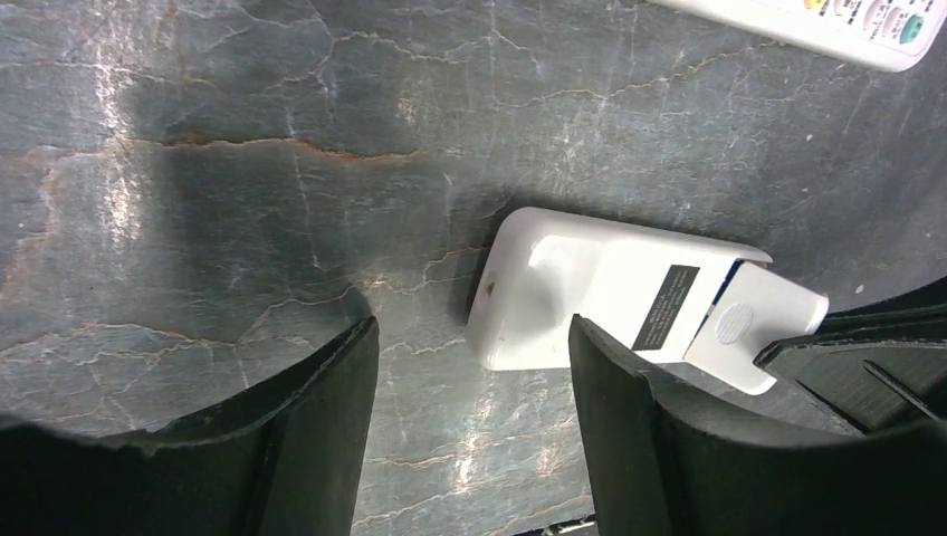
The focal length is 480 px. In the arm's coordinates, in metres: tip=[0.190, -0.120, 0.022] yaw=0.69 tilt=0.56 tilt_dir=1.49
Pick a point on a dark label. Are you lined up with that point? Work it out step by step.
Dark label: pixel (681, 274)
Where the gripper would land: (469, 326)
Gap right in the picture ≈ 0.081 m
Gap up in the picture ≈ 0.005 m
Picture right, in the arm's axes = (cos(yaw), sin(yaw)) = (cos(0.69), sin(0.69)) = (0.771, 0.637)
Picture up, in the arm's axes = (-sin(yaw), cos(yaw)) = (-0.637, 0.771)
Move = gap right * picture right + gap up * picture up = 0.081 * (0.771, 0.637) + 0.005 * (-0.637, 0.771) = (0.059, 0.055) m
Target = tip + move = (0.190, -0.120) + (0.059, 0.055) = (0.249, -0.065) m
Length of the move = sqrt(0.059^2 + 0.055^2) = 0.081 m
Lined up (within 0.02 m)? 0.081 >= 0.02, so no
